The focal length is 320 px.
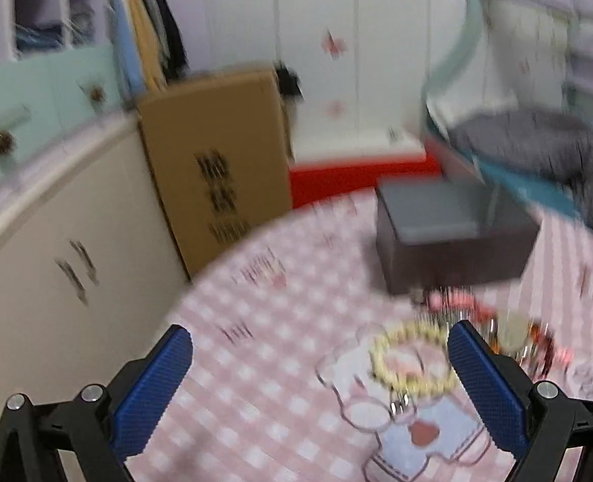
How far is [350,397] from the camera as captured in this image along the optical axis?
0.652 ft

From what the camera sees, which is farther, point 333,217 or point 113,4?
point 113,4

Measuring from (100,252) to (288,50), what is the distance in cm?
126.6

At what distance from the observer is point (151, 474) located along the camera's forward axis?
155 mm

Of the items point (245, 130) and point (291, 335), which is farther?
point (245, 130)

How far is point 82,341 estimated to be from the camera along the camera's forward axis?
1.818 ft

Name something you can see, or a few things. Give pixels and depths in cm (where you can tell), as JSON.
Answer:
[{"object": "tall cardboard carton", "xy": [216, 171], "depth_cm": 98.5}, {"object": "round pink checked table", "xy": [297, 412], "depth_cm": 19.5}, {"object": "grey open box", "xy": [451, 238], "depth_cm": 22.6}, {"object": "cream bead bracelet", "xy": [408, 362]}]

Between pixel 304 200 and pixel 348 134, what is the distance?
0.472m

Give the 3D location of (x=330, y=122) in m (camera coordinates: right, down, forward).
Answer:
(0.174, -0.631, 1.605)

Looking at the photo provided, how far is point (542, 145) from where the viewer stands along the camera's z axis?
0.961 meters

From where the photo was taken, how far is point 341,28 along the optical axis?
1304 mm

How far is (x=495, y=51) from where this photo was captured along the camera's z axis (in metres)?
1.315

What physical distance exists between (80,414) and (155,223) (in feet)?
3.438

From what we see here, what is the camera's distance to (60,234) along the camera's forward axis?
0.532 meters

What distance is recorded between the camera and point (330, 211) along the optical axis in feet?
1.291

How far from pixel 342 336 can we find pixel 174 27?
145.5cm

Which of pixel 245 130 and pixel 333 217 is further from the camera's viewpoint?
pixel 245 130

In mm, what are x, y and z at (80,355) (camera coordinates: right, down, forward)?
(-471, 246, 533)
